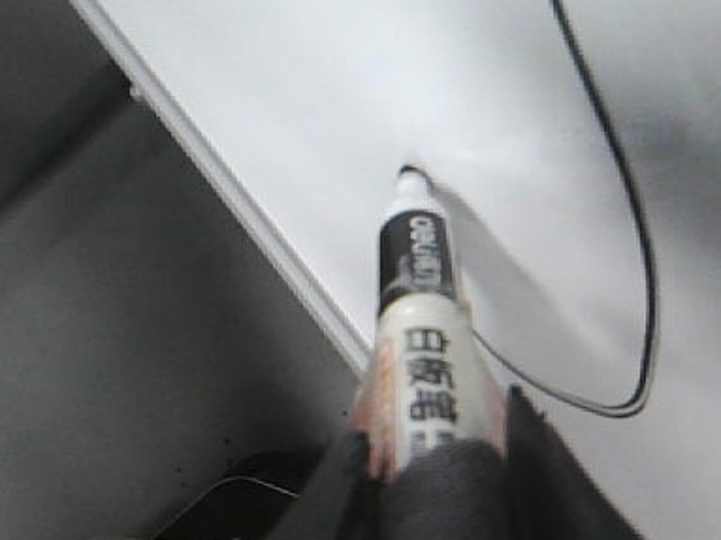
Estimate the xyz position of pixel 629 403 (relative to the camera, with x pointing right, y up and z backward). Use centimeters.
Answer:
(5.1, -2.5, -17.4)

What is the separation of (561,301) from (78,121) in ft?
3.485

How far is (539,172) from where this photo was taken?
6.34 inches

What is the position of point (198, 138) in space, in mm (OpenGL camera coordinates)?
(-54, 44, -316)

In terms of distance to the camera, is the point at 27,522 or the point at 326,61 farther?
the point at 27,522

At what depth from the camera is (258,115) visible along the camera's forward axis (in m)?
0.258

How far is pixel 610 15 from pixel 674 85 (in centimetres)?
1.4

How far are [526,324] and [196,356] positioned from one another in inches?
35.38

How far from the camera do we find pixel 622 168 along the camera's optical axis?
0.143 m

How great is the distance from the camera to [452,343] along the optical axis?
0.431 feet

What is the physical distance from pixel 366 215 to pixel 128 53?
0.469ft

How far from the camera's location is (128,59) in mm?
333

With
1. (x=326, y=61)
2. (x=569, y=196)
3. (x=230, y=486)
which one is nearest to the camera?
(x=569, y=196)

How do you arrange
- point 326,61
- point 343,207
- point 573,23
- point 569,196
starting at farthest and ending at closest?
point 343,207
point 326,61
point 569,196
point 573,23

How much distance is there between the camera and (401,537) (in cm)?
8.6

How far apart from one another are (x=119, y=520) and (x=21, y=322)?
271 mm

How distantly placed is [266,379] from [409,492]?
3.092 ft

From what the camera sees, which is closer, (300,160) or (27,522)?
(300,160)

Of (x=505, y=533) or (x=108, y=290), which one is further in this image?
(x=108, y=290)

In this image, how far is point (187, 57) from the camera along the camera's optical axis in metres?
0.283

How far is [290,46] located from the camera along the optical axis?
0.219m

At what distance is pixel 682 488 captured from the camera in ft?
0.565

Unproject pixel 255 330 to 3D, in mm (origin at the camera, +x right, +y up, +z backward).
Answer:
(-116, -66, -1039)
